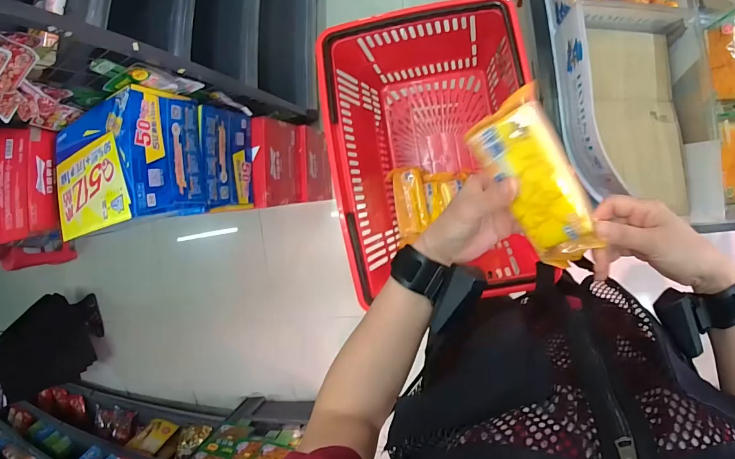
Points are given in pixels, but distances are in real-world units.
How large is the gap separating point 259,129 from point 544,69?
28.98 inches

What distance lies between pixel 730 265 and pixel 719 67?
0.309 meters

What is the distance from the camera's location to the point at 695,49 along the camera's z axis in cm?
36.9

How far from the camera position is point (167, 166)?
70.3 centimetres

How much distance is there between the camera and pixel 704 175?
1.321 feet

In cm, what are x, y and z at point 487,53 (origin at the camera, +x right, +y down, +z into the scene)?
(21.6, -35.0, 70.2)

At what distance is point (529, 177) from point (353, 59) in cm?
53.5

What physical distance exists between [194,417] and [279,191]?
1256 millimetres

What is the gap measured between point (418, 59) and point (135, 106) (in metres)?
0.542

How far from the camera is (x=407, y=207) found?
0.771 metres

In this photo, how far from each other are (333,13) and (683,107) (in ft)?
4.714

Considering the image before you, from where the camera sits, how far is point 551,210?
29.9 centimetres

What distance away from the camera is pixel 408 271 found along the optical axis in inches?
14.69

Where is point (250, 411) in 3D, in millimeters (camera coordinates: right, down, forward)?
(-551, 761, 1557)

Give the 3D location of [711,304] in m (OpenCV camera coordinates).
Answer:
(0.294, 0.064, 0.244)

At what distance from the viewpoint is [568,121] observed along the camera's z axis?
20.68 inches

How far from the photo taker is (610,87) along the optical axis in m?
0.480

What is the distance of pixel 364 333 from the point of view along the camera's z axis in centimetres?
37.4
